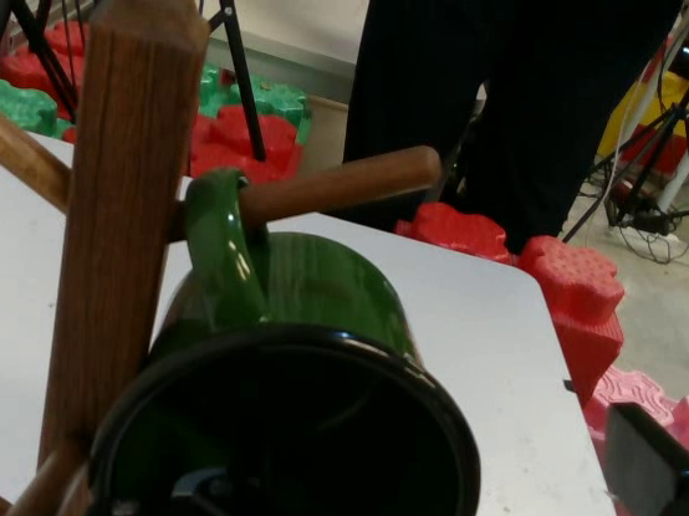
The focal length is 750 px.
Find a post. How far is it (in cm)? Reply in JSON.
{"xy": [148, 44], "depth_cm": 14.3}
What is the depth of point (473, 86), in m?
1.049
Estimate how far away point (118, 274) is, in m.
0.170
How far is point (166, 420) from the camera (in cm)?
20.1
